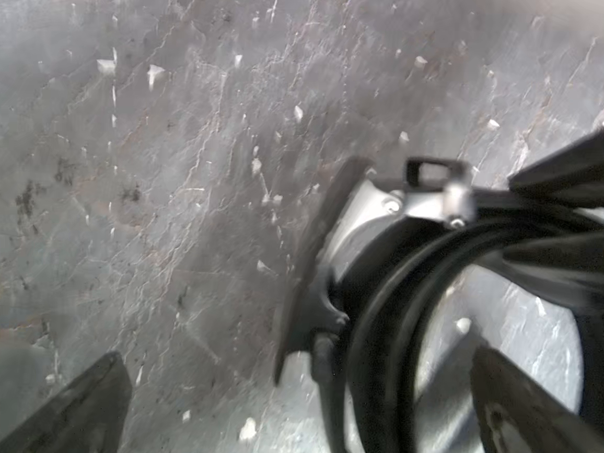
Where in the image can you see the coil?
[386, 315]

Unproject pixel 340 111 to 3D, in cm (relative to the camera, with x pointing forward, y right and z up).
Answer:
(19.5, 2.2, 6.2)

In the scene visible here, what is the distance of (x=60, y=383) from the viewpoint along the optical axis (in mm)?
154

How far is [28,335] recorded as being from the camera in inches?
6.09

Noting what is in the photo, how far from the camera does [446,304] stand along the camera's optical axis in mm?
184

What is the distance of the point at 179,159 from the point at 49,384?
10.5cm

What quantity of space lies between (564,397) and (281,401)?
0.457 ft

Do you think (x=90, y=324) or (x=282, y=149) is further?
(x=282, y=149)

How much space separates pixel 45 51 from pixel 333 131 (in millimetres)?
159

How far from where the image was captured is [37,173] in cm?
16.6

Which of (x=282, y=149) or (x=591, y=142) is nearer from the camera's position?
(x=591, y=142)

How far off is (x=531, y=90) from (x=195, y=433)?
257mm

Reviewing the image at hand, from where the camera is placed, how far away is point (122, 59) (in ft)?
0.595

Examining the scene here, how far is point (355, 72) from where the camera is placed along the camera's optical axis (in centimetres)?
20.0

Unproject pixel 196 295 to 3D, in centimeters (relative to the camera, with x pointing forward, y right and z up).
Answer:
(16.7, -4.9, -2.9)

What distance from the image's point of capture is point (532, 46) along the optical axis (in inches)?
8.81

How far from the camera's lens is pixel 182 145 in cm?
17.8

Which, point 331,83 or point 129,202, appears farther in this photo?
point 331,83
